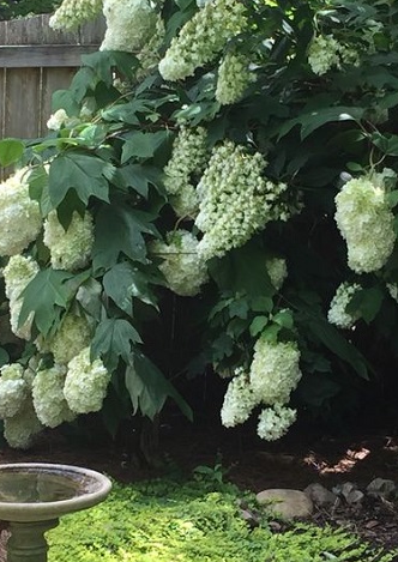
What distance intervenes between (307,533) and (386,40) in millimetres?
1954

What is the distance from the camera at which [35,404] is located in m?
4.10

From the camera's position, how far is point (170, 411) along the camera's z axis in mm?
4944

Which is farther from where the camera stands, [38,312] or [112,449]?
[112,449]

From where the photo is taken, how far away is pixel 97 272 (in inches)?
152

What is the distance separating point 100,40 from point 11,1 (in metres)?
5.05

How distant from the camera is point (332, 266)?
4.30 meters

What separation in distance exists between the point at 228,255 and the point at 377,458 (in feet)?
3.73

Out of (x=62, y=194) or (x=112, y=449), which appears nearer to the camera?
(x=62, y=194)

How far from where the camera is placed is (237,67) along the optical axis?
372 centimetres

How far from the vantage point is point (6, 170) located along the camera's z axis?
17.8 ft

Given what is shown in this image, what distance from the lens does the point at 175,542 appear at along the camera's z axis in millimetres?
3406

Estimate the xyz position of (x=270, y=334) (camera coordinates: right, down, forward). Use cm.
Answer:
(26, 19, 369)

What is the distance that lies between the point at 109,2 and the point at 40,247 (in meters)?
1.03

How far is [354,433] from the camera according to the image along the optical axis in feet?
15.3

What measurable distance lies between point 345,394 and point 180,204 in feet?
3.85

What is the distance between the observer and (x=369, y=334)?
4680mm

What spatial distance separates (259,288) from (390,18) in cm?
129

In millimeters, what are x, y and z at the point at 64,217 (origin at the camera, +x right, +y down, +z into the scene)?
(-496, -234, 3793)

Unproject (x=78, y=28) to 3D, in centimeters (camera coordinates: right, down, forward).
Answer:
(-57, -119, 482)
